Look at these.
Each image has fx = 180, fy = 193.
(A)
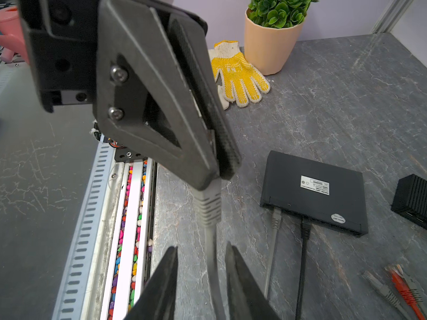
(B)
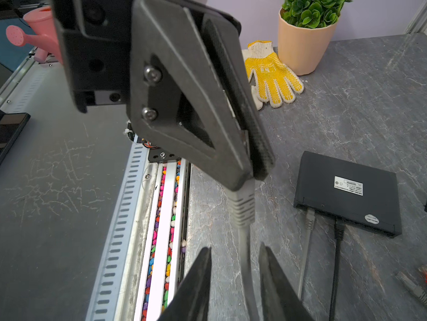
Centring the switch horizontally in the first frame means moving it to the left.
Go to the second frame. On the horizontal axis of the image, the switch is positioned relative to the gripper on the right.
